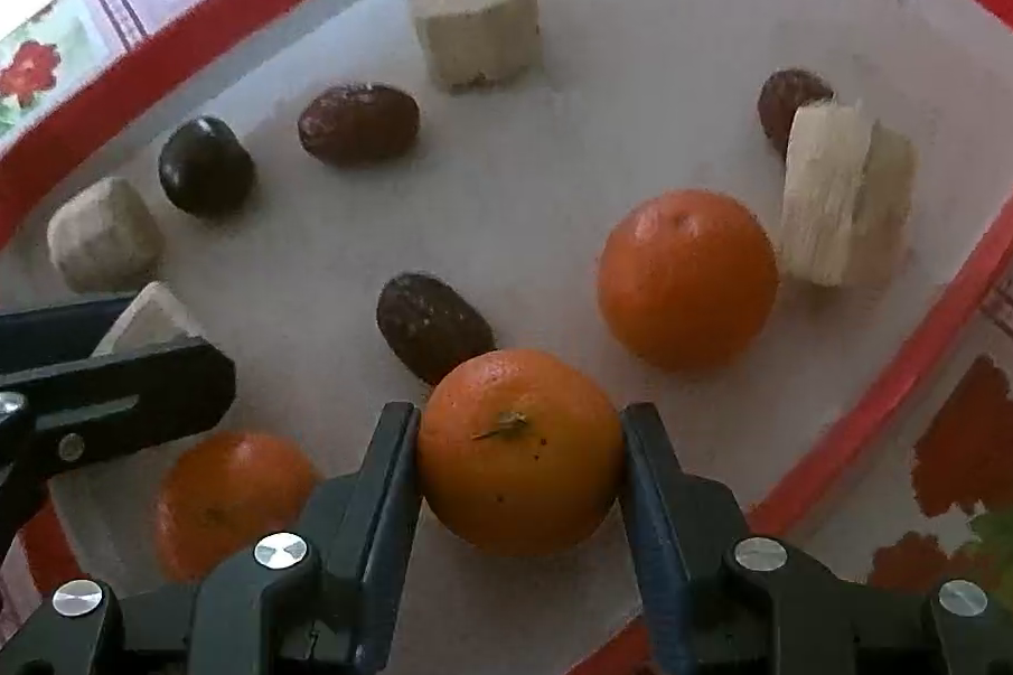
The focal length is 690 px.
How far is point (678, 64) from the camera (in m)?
0.183
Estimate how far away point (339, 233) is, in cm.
16.8
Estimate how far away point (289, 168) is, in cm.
18.0
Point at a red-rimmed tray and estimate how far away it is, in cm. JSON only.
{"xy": [979, 36], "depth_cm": 17.4}
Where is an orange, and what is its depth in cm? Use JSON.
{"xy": [687, 269], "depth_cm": 12.2}
